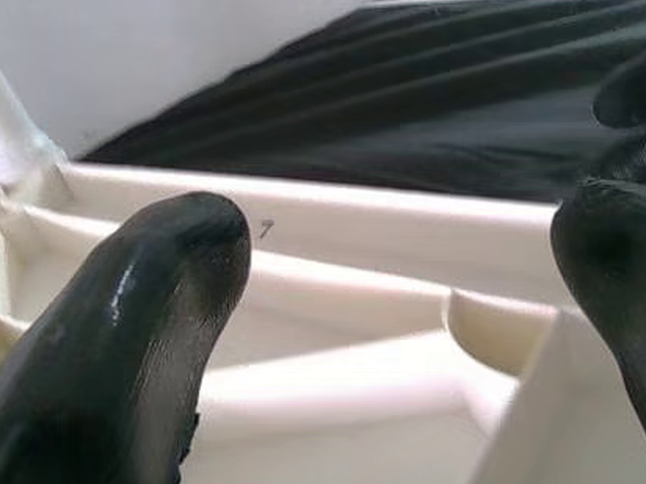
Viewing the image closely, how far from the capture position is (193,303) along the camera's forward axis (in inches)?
3.16

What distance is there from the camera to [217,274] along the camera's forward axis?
8.9 centimetres

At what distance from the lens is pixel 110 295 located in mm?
67

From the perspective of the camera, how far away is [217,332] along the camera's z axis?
93 mm

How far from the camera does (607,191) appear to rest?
3.53 inches

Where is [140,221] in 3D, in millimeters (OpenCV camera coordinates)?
(-23, -3, 82)

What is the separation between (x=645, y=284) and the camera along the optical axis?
76 millimetres

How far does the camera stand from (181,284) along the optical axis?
7.5cm

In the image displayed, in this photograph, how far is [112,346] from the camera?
63 millimetres

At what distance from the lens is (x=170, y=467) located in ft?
0.248

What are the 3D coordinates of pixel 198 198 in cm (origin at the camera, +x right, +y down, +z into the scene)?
(-1.8, -0.6, 9.5)
